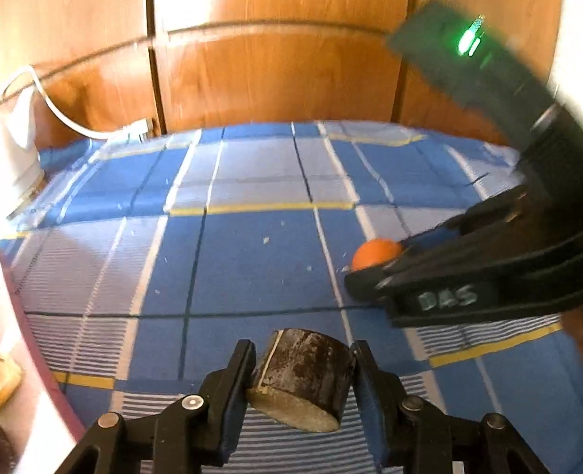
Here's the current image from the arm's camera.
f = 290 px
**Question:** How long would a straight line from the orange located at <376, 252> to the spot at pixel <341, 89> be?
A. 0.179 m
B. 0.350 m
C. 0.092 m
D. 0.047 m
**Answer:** B

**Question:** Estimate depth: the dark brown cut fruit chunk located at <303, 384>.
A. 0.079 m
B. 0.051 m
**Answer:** A

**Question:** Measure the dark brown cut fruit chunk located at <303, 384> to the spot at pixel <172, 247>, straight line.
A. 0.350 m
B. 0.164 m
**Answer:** B

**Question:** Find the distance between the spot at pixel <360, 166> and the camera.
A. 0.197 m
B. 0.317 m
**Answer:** B

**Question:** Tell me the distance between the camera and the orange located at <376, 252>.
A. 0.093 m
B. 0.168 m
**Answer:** B

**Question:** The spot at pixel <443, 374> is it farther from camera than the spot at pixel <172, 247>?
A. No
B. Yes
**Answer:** A

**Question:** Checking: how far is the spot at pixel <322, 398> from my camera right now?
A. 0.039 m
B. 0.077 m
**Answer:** B

